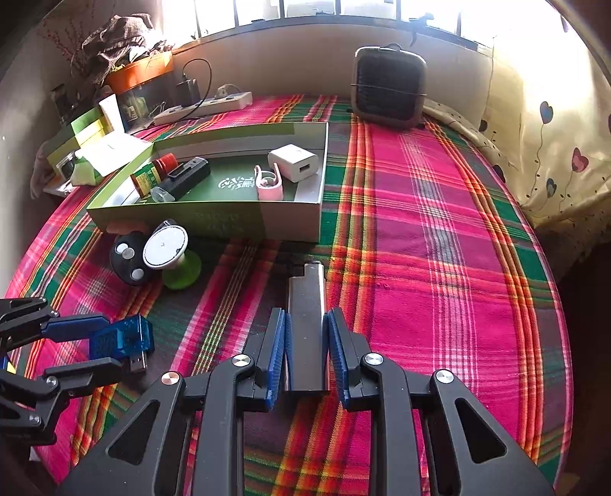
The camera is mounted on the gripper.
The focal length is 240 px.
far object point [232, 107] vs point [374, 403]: point [232, 107]
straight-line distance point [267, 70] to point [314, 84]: 13.5 cm
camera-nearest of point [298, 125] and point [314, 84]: point [298, 125]
